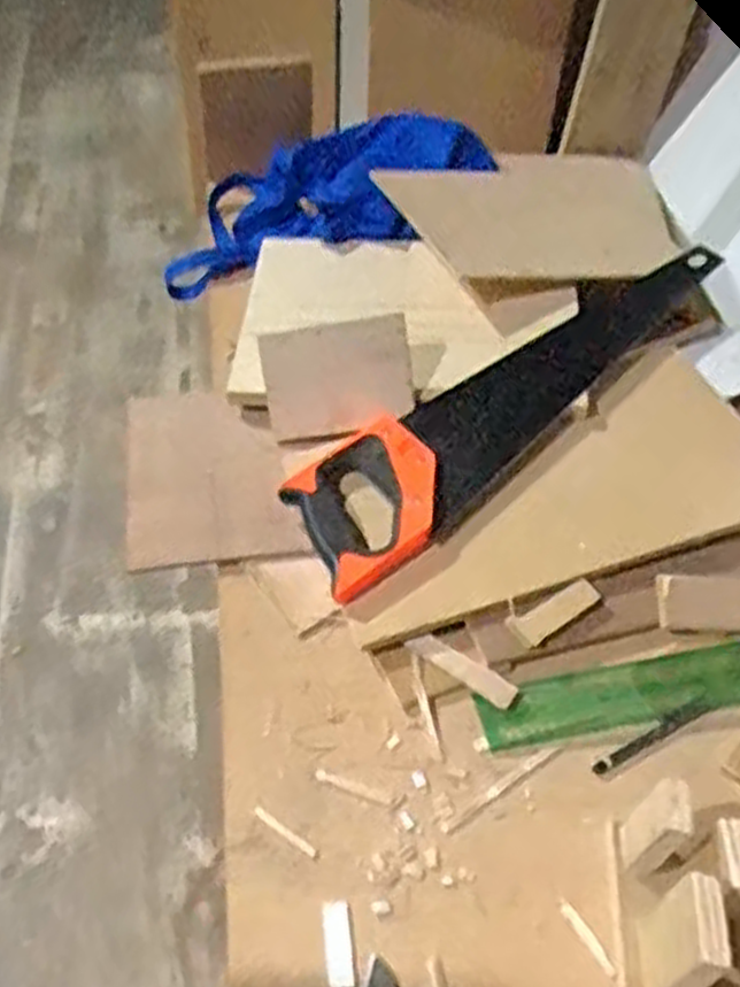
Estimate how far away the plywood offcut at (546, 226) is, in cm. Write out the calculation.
Opposite edges: (405, 218), (668, 220)
True span parallel to the image plane ≈ 27.8 cm
Span in pixels = √((668 − 405)² + (220 − 218)²) = 263 px
Focal length ≈ 920 px
Depth = focal length × true span ÷ span in pixels = 920 × 27.8 ÷ 263 = 97.2 cm
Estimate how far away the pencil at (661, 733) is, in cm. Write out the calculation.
Opposite edges: (594, 774), (706, 701)
True span parallel to the image plane ≈ 9.7 cm
Span in pixels = √((706 − 594)² + (774 − 701)²) = 134 px
Depth = focal length × true span ÷ span in pixels = 920 × 9.7 ÷ 134 = 66.6 cm
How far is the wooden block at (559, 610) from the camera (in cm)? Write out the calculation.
Opposite edges: (515, 636), (599, 591)
True span parallel to the image plane ≈ 7.2 cm
Span in pixels = √((599 − 515)² + (636 − 591)²) = 95 px
Depth = focal length × true span ÷ span in pixels = 920 × 7.2 ÷ 95 = 69.7 cm
